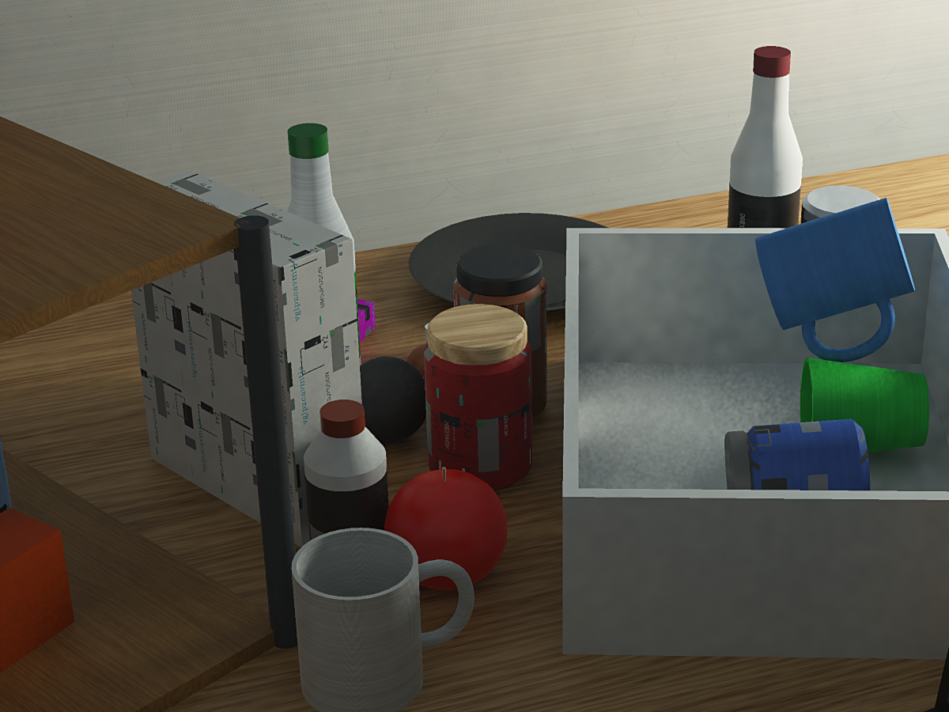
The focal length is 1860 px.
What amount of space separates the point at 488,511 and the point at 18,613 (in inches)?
12.16

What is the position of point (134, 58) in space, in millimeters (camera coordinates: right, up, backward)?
(-317, 277, -1736)

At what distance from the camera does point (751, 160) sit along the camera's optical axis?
154.8 cm

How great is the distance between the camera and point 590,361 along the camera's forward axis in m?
1.542

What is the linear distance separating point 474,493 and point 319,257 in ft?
0.613

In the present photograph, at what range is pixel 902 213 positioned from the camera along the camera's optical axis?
70.86 inches

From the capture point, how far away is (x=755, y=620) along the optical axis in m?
1.181

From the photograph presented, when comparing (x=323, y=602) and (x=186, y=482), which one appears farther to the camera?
(x=186, y=482)

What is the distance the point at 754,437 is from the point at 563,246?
1.562 ft

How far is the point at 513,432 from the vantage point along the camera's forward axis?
53.28 inches

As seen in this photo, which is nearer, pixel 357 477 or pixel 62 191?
pixel 62 191

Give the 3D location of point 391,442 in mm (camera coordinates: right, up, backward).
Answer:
(-64, -66, -1426)

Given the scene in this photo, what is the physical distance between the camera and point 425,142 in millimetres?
1875

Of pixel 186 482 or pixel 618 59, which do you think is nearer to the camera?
pixel 186 482

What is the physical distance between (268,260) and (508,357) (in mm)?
285

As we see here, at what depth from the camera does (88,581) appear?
4.149 feet

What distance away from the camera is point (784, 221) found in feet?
5.149
